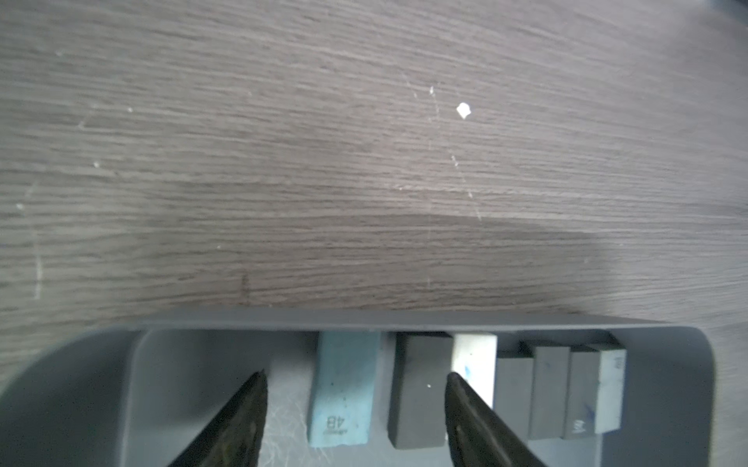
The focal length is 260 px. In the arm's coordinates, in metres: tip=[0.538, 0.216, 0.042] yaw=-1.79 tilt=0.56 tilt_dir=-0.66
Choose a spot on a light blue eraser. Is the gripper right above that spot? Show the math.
Light blue eraser: at (344, 388)
Going straight down, the gripper lands at: (354, 366)
Gap right in the picture ≈ -0.004 m
Gap up in the picture ≈ -0.007 m
Picture right, in the arm's axes = (cos(yaw), sin(yaw)) = (cos(-1.79), sin(-1.79)) = (-0.217, -0.976)
Picture up, in the arm's axes = (-sin(yaw), cos(yaw)) = (0.976, -0.217)
Move = gap right * picture right + gap up * picture up = -0.004 * (-0.217, -0.976) + (-0.007) * (0.976, -0.217) = (-0.006, 0.005) m
New position = tip + move = (0.538, 0.216) + (-0.006, 0.005) = (0.532, 0.221) m
Length of the move = sqrt((-0.006)^2 + 0.005^2) = 0.008 m
Lined up (within 0.02 m)? 0.008 < 0.02, so yes
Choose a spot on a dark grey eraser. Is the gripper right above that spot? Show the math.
Dark grey eraser: at (419, 392)
Going straight down, the gripper lands at: (354, 366)
Gap right in the picture ≈ 0.031 m
Gap up in the picture ≈ -0.014 m
Picture right, in the arm's axes = (cos(yaw), sin(yaw)) = (cos(-1.79), sin(-1.79)) = (-0.217, -0.976)
Picture up, in the arm's axes = (-sin(yaw), cos(yaw)) = (0.976, -0.217)
Move = gap right * picture right + gap up * picture up = 0.031 * (-0.217, -0.976) + (-0.014) * (0.976, -0.217) = (-0.020, -0.027) m
New position = tip + move = (0.538, 0.216) + (-0.020, -0.027) = (0.518, 0.189) m
Length of the move = sqrt((-0.020)^2 + (-0.027)^2) = 0.034 m
Lined up (within 0.02 m)? 0.034 >= 0.02, so no
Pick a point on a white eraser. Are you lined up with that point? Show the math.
White eraser: at (475, 360)
Going straight down, the gripper lands at: (354, 366)
Gap right in the picture ≈ 0.058 m
Gap up in the picture ≈ -0.002 m
Picture right, in the arm's axes = (cos(yaw), sin(yaw)) = (cos(-1.79), sin(-1.79)) = (-0.217, -0.976)
Picture up, in the arm's axes = (-sin(yaw), cos(yaw)) = (0.976, -0.217)
Move = gap right * picture right + gap up * picture up = 0.058 * (-0.217, -0.976) + (-0.002) * (0.976, -0.217) = (-0.015, -0.056) m
New position = tip + move = (0.538, 0.216) + (-0.015, -0.056) = (0.523, 0.160) m
Length of the move = sqrt((-0.015)^2 + (-0.056)^2) = 0.058 m
Lined up (within 0.02 m)? 0.058 >= 0.02, so no
